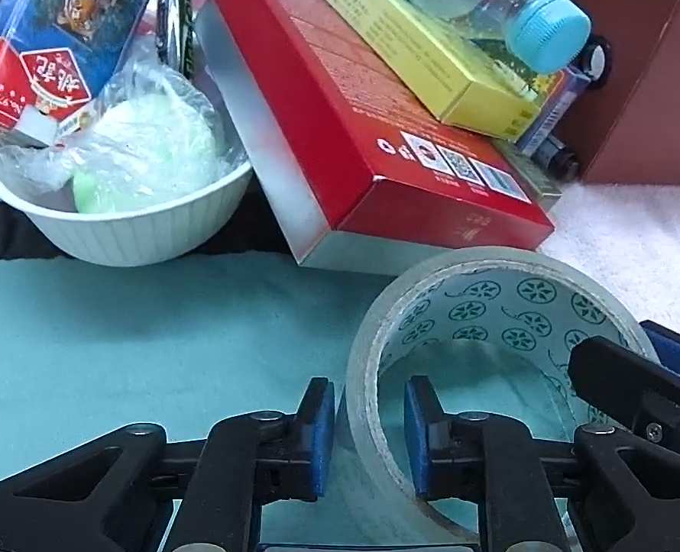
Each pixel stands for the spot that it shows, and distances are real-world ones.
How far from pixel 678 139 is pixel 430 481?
0.23 m

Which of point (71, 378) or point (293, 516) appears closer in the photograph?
point (293, 516)

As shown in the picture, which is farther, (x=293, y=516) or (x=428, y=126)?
(x=428, y=126)

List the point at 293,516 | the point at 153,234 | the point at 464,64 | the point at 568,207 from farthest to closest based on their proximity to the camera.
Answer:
1. the point at 568,207
2. the point at 464,64
3. the point at 153,234
4. the point at 293,516

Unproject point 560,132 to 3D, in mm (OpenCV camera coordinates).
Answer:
(111, -72, 268)

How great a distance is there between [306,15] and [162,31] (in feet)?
0.21

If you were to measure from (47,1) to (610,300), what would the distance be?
216 mm

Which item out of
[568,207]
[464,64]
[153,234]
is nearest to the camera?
[153,234]

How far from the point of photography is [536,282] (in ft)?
0.51

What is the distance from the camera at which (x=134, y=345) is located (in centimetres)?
18.9

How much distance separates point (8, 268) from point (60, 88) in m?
0.07

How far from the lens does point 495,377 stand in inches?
7.13

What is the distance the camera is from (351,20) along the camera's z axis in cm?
21.7

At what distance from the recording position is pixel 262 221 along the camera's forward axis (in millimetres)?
226

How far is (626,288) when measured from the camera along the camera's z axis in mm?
225

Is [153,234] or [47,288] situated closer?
[153,234]

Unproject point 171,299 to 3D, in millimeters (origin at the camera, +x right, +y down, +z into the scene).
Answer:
(-61, 9, 202)

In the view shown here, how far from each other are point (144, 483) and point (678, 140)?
27.0 cm

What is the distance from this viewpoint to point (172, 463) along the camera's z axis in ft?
0.30

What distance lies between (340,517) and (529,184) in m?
0.15

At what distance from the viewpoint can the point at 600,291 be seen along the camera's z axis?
0.494 ft

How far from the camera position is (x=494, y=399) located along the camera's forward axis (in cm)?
17.6

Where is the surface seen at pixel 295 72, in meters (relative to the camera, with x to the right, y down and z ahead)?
(-0.014, -0.061, 0.164)
